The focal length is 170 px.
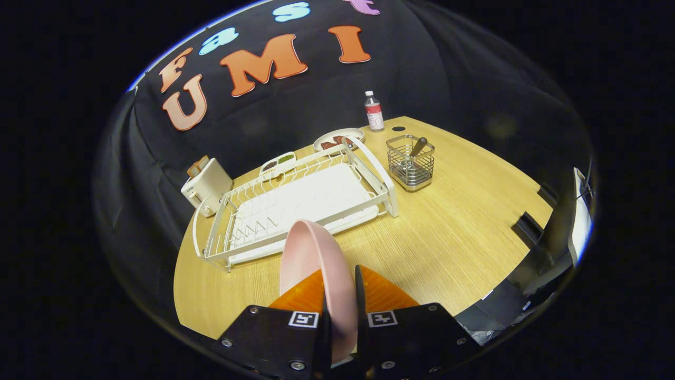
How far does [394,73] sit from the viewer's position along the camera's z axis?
0.58 metres

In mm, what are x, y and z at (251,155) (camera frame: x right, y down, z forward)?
(-419, -220, 705)

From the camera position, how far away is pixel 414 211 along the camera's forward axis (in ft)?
0.95

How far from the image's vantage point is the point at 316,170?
48.9cm

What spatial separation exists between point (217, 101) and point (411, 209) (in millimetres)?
851

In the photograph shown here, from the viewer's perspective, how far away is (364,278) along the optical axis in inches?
4.48

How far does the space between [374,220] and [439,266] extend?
0.14 m

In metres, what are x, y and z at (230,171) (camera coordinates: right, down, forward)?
(-0.550, -0.147, 0.718)

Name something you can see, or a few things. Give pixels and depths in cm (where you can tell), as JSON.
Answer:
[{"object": "dish rack", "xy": [300, 203], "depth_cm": 38.7}, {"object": "basket", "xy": [410, 163], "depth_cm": 29.9}, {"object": "pink plate", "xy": [311, 264]}]

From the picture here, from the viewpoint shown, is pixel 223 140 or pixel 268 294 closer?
pixel 268 294

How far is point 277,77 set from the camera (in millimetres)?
504

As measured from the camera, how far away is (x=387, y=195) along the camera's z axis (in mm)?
257

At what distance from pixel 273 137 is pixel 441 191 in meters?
0.69

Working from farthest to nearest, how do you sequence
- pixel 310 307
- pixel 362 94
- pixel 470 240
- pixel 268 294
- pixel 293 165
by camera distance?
pixel 362 94 → pixel 293 165 → pixel 268 294 → pixel 470 240 → pixel 310 307

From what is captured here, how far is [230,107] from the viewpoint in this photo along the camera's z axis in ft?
1.71

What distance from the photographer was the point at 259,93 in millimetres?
528

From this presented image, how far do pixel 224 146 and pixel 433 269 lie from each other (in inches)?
34.86
